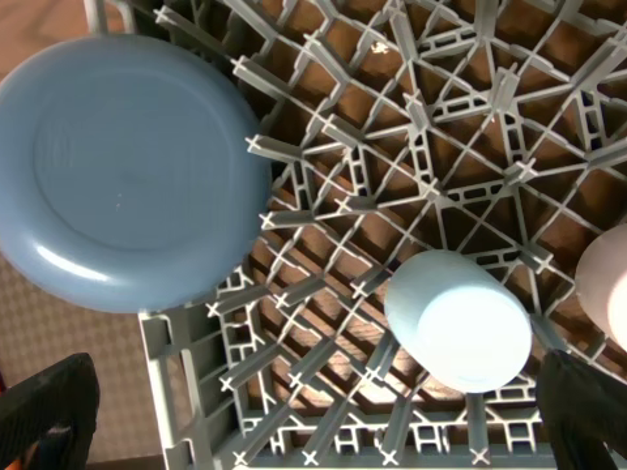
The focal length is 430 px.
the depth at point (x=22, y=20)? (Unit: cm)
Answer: It's 46.1 cm away.
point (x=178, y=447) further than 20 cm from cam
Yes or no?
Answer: yes
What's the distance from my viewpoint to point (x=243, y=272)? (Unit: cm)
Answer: Depth: 37.7 cm.
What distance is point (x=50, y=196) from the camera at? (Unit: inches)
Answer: Somewhere near 10.2 in.
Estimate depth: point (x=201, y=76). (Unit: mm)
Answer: Approximately 295 mm.
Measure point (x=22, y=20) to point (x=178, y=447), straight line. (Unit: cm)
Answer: My estimate is 46.9 cm.
